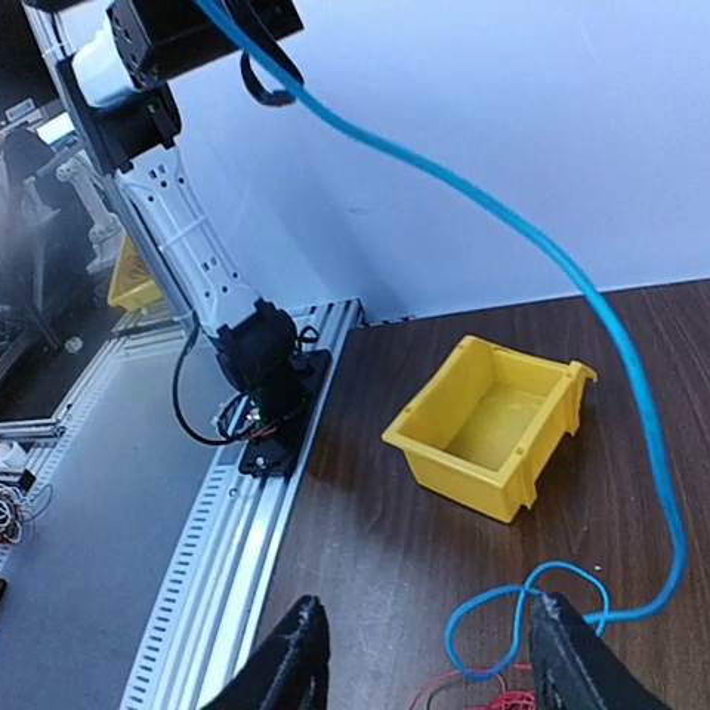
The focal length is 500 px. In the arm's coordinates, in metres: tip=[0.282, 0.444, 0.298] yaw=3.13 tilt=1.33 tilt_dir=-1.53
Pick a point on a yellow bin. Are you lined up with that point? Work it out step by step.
Yellow bin: at (482, 428)
Spot straight below the gripper: below the image
Gap right in the image ≈ -0.005 m
Gap up in the image ≈ 0.302 m
Image right, in the arm's axes = (cos(yaw), sin(yaw)) = (cos(3.13), sin(3.13)) = (-1.000, 0.012)
Image up, in the arm's axes = (-sin(yaw), cos(yaw)) = (-0.012, -1.000)
Move = gap right · image right + gap up · image up = -0.005 · (-1.000, 0.012) + 0.302 · (-0.012, -1.000) = (0.001, -0.302) m
Goal = tip + move = (0.282, 0.444) + (0.001, -0.302) = (0.283, 0.142) m
Distance to move = √(0.001² + (-0.302)²) = 0.302 m
Lined up (within 0.02 m)? 0.302 ≥ 0.02, so no
